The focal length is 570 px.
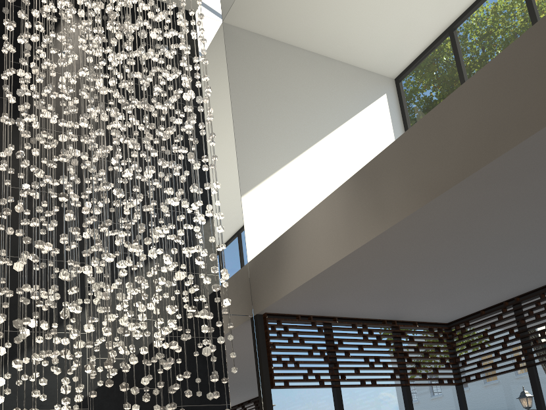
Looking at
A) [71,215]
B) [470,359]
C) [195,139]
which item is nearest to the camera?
[71,215]

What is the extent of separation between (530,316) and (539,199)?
2087 millimetres

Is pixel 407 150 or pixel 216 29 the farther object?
pixel 216 29

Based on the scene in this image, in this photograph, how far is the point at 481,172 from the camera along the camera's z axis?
9.90 feet

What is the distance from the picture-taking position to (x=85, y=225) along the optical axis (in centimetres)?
329

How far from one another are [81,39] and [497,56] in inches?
86.0

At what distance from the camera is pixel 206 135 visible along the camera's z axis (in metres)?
5.50

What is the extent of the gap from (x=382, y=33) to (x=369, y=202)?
353 centimetres

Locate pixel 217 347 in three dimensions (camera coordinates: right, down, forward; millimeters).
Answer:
(-458, 1154, 4536)

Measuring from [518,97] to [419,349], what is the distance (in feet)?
10.7

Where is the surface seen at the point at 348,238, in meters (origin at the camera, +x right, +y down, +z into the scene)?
(0.51, 0.23, 3.85)

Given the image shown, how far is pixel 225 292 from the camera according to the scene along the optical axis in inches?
190

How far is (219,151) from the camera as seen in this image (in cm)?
549

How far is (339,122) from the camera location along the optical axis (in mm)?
6532

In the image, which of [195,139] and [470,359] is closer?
[195,139]

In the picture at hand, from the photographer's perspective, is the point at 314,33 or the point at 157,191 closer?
the point at 157,191

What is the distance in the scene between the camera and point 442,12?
6.53 m

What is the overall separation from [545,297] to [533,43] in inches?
112

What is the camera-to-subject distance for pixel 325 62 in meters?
6.85

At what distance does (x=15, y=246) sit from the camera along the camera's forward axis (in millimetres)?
4130

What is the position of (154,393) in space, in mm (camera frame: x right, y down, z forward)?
(-642, 1010, 2938)

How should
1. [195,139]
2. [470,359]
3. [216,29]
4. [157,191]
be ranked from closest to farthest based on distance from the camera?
[195,139], [157,191], [470,359], [216,29]

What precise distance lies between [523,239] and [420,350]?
211 cm
